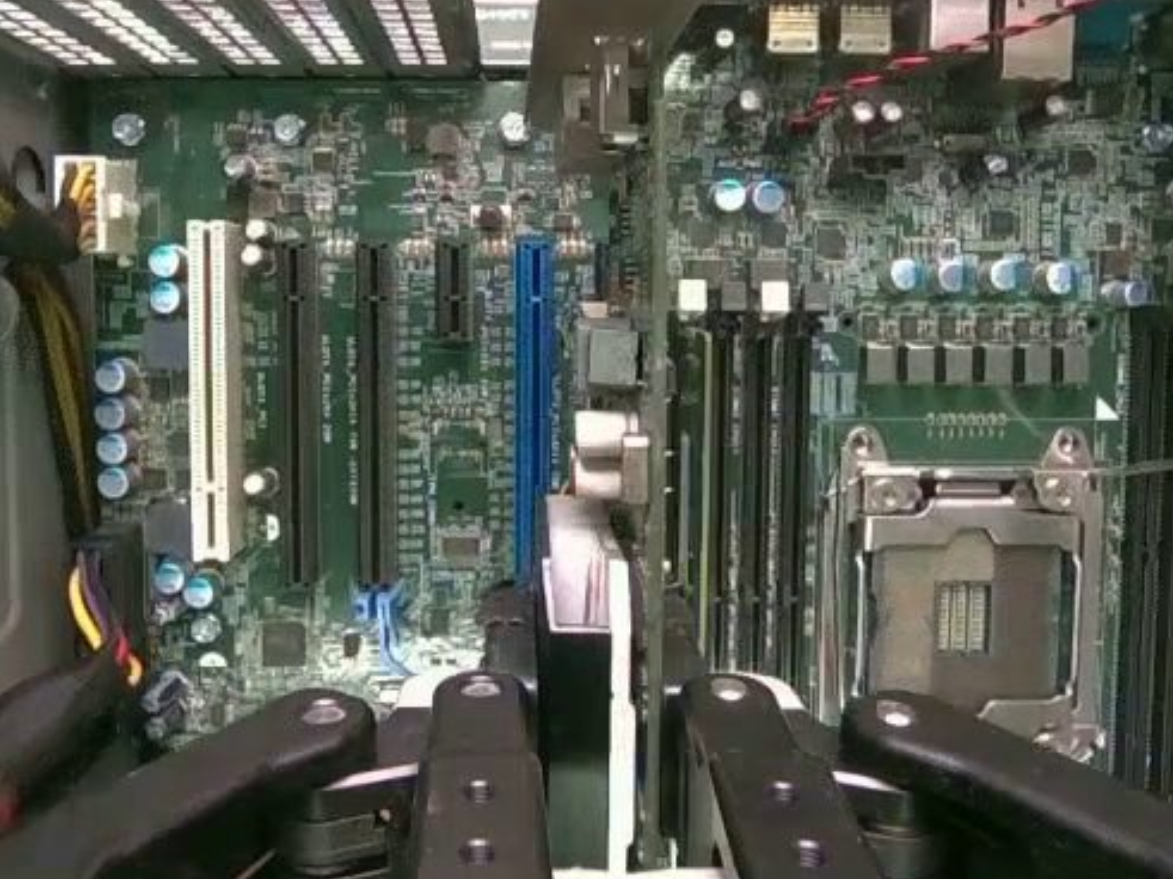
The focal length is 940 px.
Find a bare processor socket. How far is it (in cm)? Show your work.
Position in the image: (963, 607)
Edges: (850, 591), (1099, 593)
Size in the image = sqrt((1099 - 850)**2 + (593 - 591)**2) = 249 px
True size ~ 6.8 cm
Distance = focal length * true size / size in the image = 940 * 6.8 / 249 = 25.7 cm
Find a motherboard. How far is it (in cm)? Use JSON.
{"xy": [438, 187], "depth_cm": 24.3}
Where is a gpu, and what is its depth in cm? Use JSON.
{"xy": [588, 598], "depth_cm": 12.8}
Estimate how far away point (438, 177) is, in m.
0.243
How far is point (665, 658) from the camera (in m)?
0.123
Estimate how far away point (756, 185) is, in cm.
24.0
